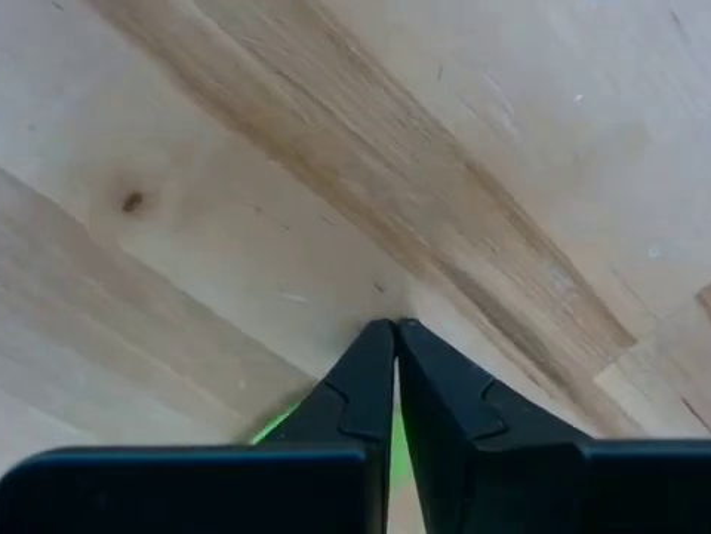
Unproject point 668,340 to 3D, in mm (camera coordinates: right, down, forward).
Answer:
(77, 18, 117)

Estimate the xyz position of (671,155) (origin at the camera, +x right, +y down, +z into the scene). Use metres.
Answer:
(0.063, -0.022, 0.095)

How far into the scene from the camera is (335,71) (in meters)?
0.080

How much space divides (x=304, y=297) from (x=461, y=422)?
0.044 meters

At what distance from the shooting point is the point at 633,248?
10.4cm

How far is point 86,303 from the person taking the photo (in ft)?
0.304

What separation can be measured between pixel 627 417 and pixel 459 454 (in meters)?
0.086

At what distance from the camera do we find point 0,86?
0.075 m

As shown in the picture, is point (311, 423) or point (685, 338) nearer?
point (311, 423)

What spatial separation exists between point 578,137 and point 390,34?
4.1 centimetres

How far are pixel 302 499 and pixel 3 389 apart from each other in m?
0.094

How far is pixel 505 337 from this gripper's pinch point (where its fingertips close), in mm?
23

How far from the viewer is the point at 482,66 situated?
83 millimetres

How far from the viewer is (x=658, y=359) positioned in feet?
0.391

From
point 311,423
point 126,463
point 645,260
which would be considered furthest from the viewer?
point 645,260

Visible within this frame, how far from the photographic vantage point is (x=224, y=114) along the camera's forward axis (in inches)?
3.19

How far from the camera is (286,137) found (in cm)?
8.4

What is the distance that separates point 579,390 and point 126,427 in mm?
108

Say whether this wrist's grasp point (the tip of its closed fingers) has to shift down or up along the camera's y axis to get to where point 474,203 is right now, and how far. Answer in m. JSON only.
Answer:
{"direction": "up", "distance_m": 0.030}

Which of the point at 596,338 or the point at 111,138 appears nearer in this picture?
the point at 111,138

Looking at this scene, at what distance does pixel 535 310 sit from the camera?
108 mm

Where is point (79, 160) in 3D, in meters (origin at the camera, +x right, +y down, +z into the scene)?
(-0.047, -0.018, 0.081)

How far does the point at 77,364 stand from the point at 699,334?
5.63 inches

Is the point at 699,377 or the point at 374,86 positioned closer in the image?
the point at 374,86

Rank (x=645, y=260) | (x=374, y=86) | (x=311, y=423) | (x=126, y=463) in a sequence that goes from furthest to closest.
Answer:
(x=645, y=260), (x=374, y=86), (x=311, y=423), (x=126, y=463)

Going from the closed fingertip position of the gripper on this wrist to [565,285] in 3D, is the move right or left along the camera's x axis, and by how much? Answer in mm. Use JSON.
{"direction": "right", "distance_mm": 35}

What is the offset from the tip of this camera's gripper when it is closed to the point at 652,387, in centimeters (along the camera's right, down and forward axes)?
(6.6, 1.4, 1.4)
